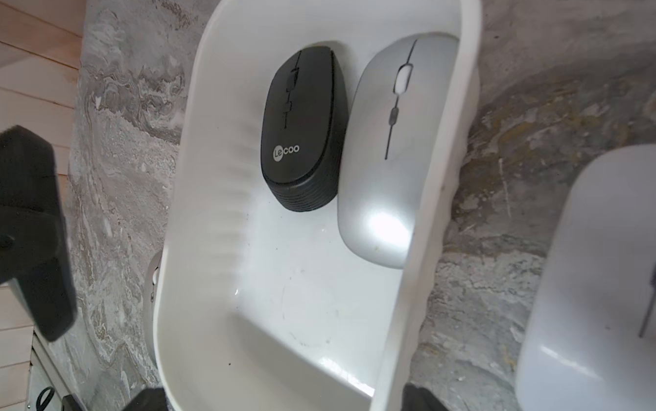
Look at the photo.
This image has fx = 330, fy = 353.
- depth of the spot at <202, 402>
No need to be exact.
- Roughly 20 centimetres
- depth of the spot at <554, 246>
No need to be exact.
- Roughly 14 centimetres
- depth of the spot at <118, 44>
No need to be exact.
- Roughly 42 centimetres
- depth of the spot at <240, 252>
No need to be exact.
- Roughly 25 centimetres
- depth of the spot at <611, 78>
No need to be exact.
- Roughly 15 centimetres
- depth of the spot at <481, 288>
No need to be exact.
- Roughly 17 centimetres
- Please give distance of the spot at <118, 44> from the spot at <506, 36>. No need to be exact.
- Roughly 46 centimetres
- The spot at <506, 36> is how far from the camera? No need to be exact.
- Roughly 17 centimetres
